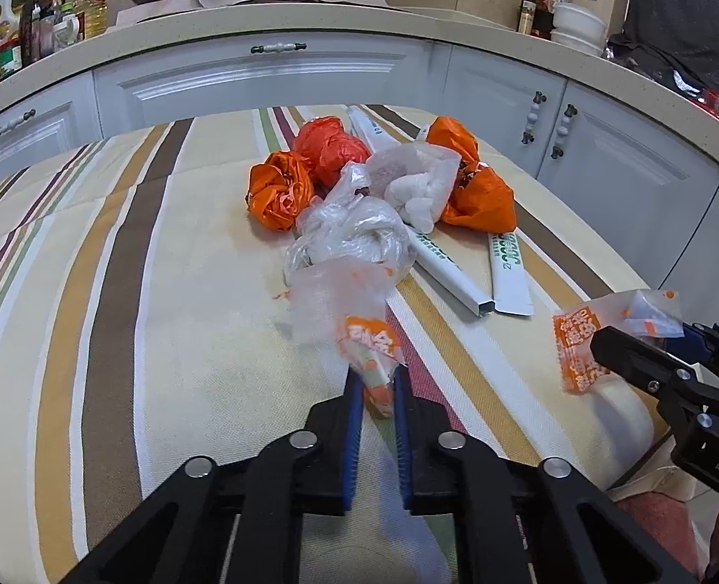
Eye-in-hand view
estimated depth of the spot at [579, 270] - 20.2 cm.
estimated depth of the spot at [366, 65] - 68.0 cm.
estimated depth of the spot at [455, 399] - 13.1 cm.
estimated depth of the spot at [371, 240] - 16.3 cm.
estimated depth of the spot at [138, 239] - 19.2 cm.
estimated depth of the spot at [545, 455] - 11.1 cm.
